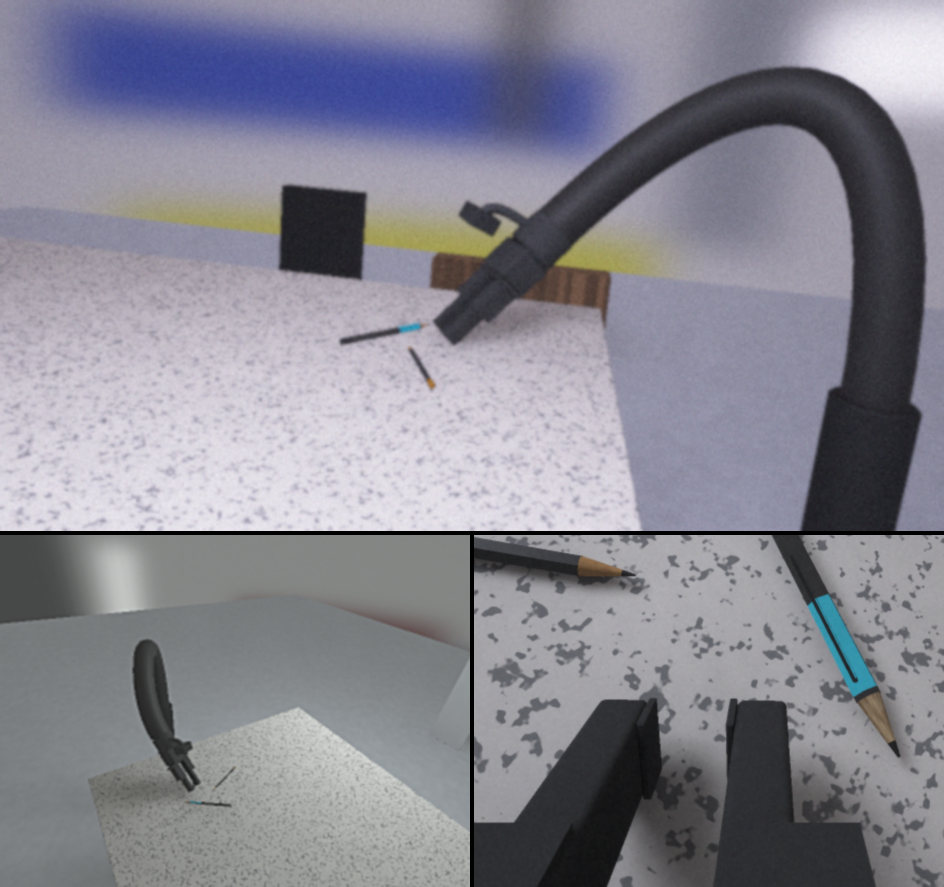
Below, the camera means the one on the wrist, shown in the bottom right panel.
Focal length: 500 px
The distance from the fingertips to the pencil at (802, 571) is 6.5 cm.
